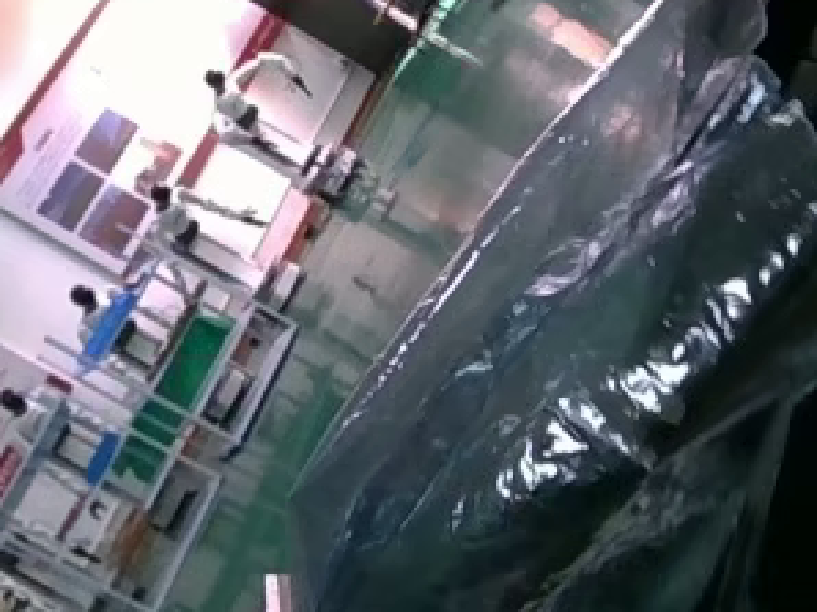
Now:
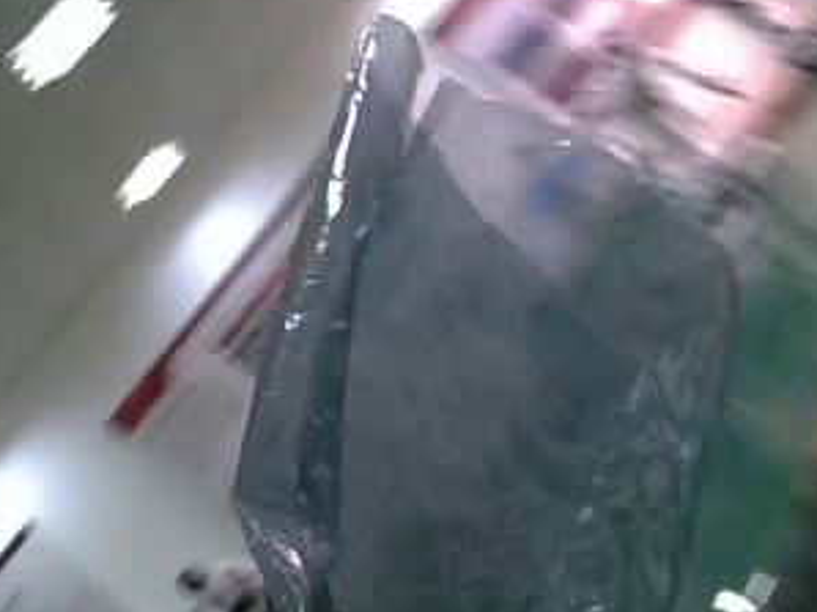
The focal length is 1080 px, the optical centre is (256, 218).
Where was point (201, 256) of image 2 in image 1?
out of view
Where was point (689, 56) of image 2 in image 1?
[218, 192]
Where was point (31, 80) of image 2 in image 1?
out of view
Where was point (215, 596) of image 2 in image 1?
out of view
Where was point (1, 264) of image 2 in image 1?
out of view
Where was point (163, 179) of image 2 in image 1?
out of view
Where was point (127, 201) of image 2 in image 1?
out of view
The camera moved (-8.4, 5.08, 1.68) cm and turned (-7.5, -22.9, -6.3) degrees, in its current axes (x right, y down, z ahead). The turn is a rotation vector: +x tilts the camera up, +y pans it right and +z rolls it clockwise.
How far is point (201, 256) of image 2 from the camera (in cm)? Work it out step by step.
In image 1: out of view, so can't triangulate
Depth by eye ≈ 898.8 cm
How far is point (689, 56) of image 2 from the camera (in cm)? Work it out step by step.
In image 1: (218, 192)
Lens distortion: small
Corrected for the turn = (218, 192) rotated by (7.5, 22.9, 6.3) degrees = (682, 62)
Disparity in x = 682 − 689 = -7 px, too small to triangulate
Depth by eye ≈ 827.0 cm
